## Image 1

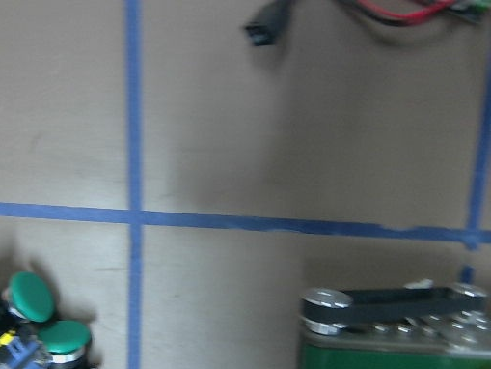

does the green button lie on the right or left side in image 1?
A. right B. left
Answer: B
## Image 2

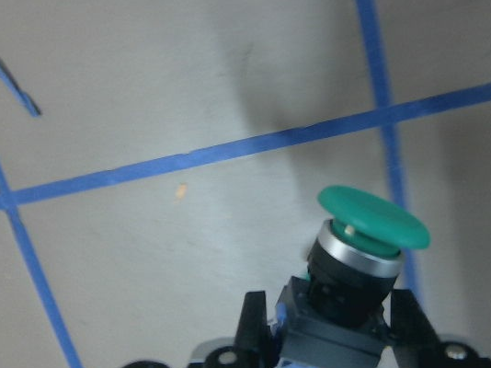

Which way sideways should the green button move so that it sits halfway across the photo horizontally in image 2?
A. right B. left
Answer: B
